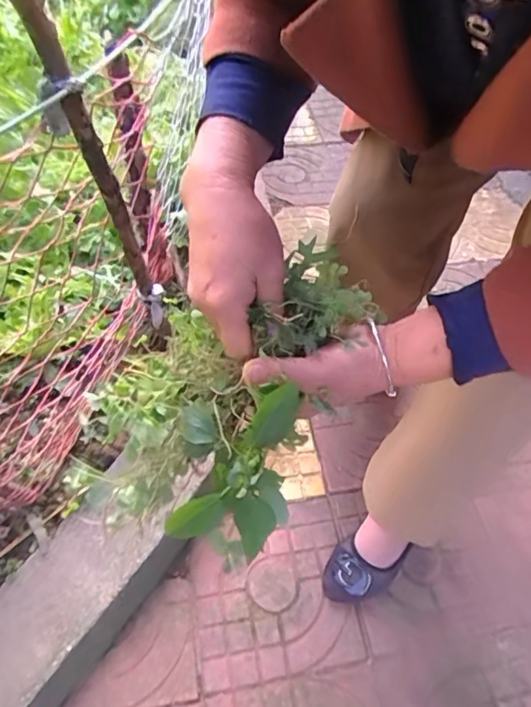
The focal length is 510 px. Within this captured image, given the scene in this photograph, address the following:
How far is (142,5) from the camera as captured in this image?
1.323 meters

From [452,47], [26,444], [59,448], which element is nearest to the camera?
[452,47]

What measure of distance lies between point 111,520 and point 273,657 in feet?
1.477

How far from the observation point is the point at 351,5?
0.234 meters

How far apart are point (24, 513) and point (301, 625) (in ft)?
1.429

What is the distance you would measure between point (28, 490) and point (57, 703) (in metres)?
0.278

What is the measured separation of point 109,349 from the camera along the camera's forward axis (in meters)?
0.805

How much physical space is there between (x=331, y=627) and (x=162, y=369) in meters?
0.574

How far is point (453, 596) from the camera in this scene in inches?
32.02

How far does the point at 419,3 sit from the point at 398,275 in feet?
1.543

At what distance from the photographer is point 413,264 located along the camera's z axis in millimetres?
677

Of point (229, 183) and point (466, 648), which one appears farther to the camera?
point (466, 648)

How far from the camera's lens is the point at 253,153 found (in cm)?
37.8

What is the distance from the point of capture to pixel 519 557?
85.7cm

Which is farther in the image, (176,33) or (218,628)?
(176,33)

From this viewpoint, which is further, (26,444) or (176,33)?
(176,33)

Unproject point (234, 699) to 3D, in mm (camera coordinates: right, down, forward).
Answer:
(-43, 481, 705)

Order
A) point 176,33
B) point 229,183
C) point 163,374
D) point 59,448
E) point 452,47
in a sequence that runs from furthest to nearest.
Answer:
point 176,33 > point 59,448 > point 163,374 > point 229,183 > point 452,47

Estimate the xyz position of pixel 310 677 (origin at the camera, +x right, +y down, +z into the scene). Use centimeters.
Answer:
(6.5, 46.7, 73.2)

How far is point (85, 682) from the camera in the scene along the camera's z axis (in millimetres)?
685

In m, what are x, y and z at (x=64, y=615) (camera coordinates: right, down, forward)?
(-0.257, 0.336, 0.651)

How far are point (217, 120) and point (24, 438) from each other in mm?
499

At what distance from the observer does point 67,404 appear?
2.436 ft
